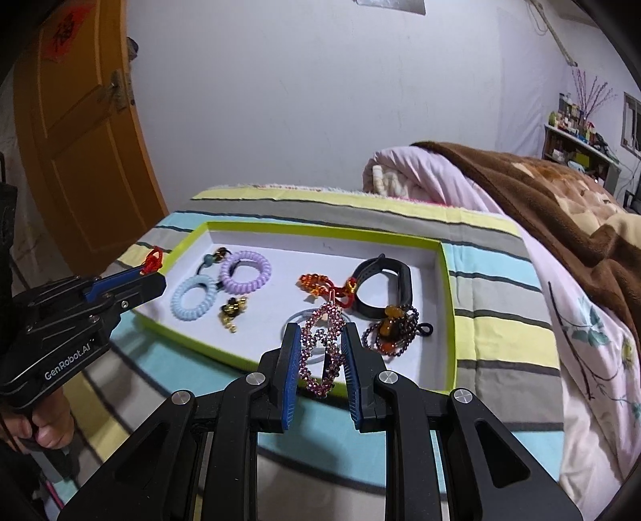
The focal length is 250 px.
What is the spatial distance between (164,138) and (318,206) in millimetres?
1174

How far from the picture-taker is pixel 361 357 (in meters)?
0.09

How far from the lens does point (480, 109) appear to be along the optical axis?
1052 mm

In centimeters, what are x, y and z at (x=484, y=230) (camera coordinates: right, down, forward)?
(22.0, -5.1, 27.2)

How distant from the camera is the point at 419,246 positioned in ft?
0.74

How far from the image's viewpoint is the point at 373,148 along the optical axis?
1192 mm

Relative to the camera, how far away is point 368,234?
0.781 feet

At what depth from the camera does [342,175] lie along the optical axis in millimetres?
1276

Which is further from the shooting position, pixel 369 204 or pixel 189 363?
pixel 369 204

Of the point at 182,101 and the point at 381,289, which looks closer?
the point at 381,289

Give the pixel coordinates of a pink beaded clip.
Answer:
(323,349)

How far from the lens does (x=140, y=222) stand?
35.39 inches

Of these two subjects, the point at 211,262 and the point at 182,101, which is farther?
the point at 182,101

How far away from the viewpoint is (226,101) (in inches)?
36.37

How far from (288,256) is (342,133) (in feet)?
3.61

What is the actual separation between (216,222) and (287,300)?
0.15 meters

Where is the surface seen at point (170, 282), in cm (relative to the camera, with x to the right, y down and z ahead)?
(-16.6, 1.5, 24.1)

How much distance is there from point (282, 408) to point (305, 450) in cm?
9.3
